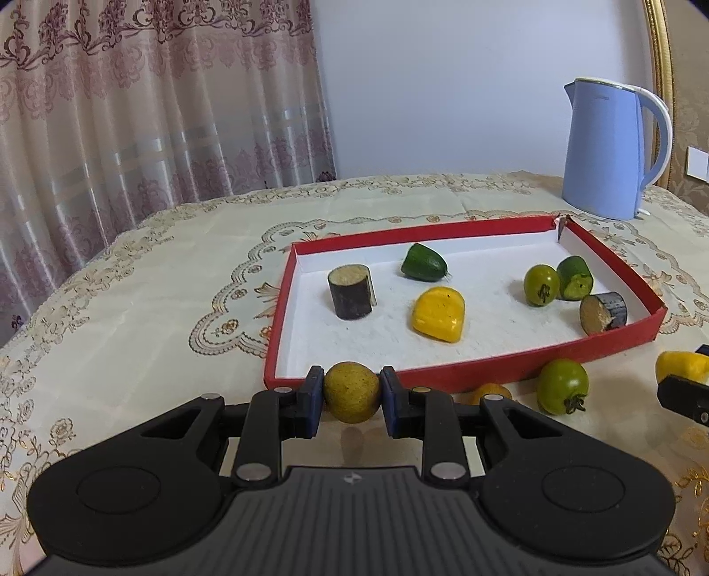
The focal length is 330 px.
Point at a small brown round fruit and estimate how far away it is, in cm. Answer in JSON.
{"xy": [352, 392], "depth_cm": 12.1}
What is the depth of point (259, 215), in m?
0.53
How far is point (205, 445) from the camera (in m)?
0.07
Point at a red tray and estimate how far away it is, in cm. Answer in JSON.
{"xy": [488, 377], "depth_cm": 18.4}
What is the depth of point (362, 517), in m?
0.05
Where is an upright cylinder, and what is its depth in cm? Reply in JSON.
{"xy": [350, 293], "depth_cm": 25.5}
